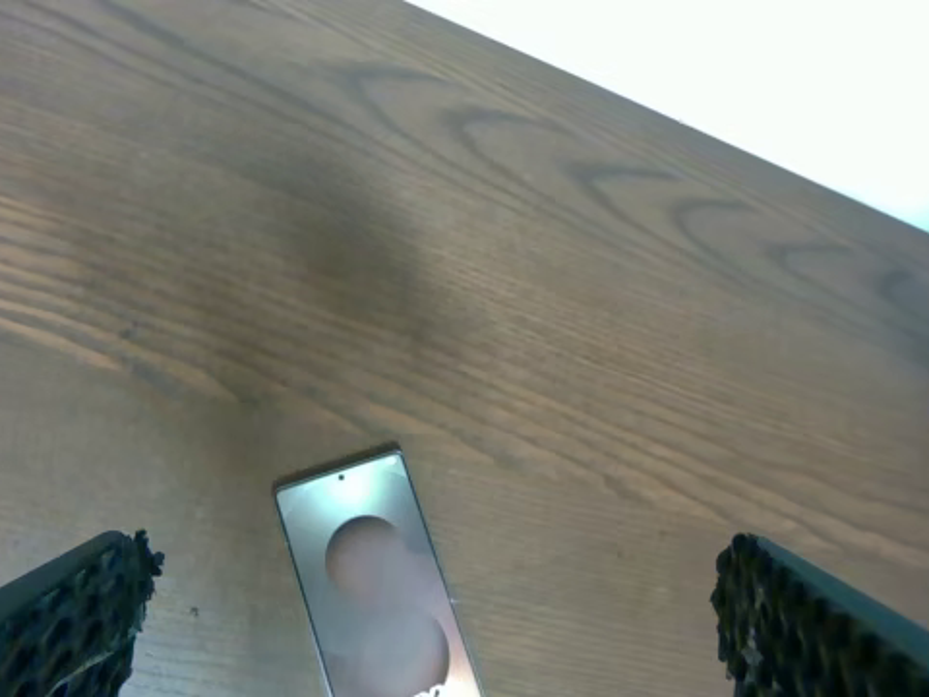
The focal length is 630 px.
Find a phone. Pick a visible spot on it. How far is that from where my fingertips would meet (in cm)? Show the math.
Where the fingertips would meet: pixel (430, 571), depth ≈ 9.5 cm
Phone: pixel (389, 645), depth ≈ 33.6 cm
Forward = object depth - fingertip depth = 33.6 - 9.5 = 24.1 cm
Right of the fingertips ≈ -2.4 cm
Down from the fingertips ≈ 12.6 cm
Straight-line distance = √(forward² + right² + down²) = √(24.1² + (-2.4)² + 12.6²) = 27.3 cm
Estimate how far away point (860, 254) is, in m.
0.598
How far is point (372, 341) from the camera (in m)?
0.395
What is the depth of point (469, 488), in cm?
38.4
